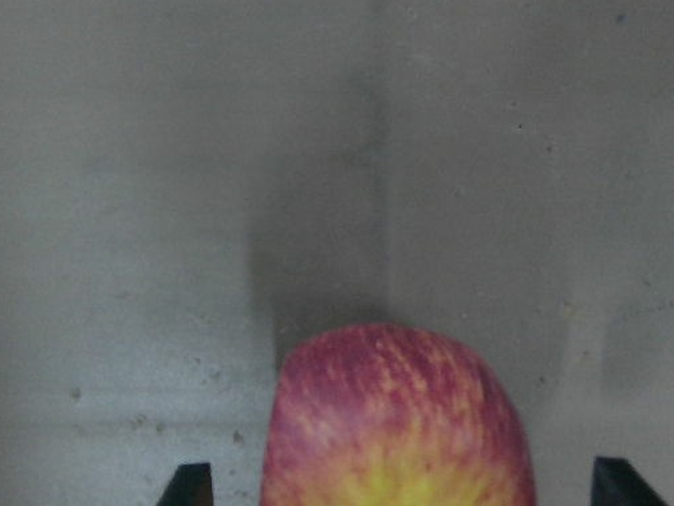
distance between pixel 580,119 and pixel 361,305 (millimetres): 77
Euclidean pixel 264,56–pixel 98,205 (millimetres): 60
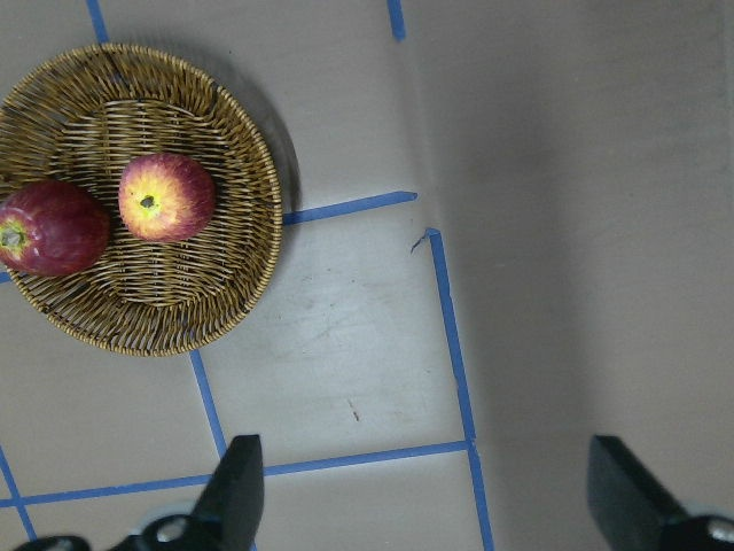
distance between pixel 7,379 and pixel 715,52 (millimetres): 675
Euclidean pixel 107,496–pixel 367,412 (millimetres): 290
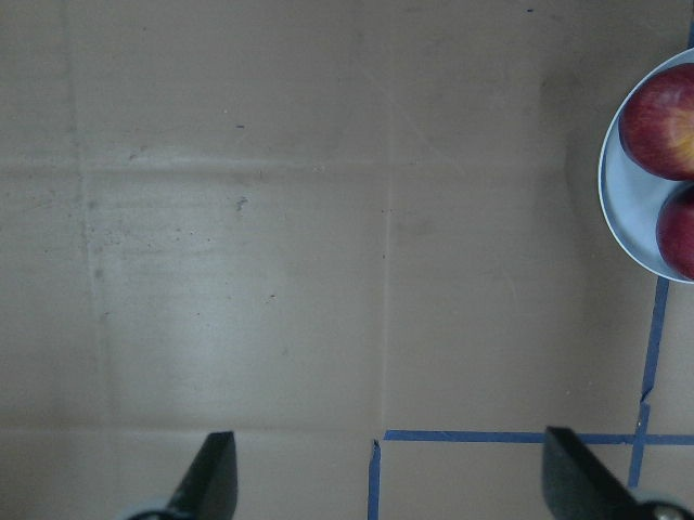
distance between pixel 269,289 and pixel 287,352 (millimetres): 58
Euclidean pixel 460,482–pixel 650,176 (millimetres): 310
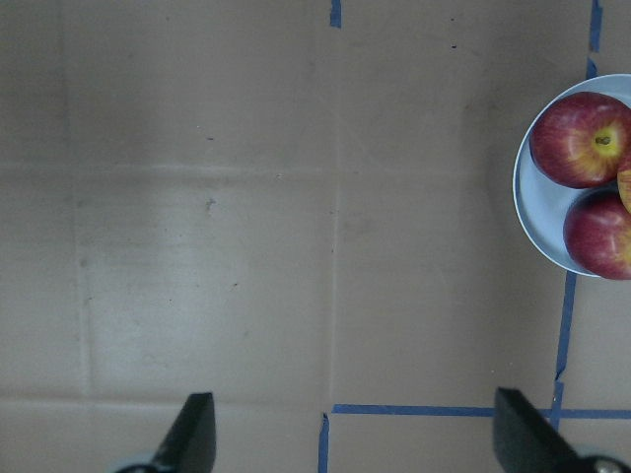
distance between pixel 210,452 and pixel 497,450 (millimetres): 90
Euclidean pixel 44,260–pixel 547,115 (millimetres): 477
